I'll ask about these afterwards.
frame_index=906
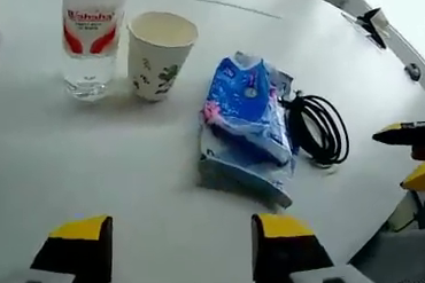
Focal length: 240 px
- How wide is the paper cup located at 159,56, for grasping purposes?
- 5.6 cm
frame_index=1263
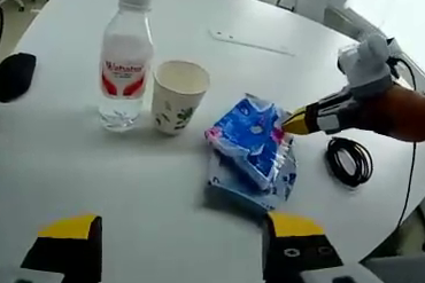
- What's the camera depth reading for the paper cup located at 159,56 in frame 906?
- 21.5 cm
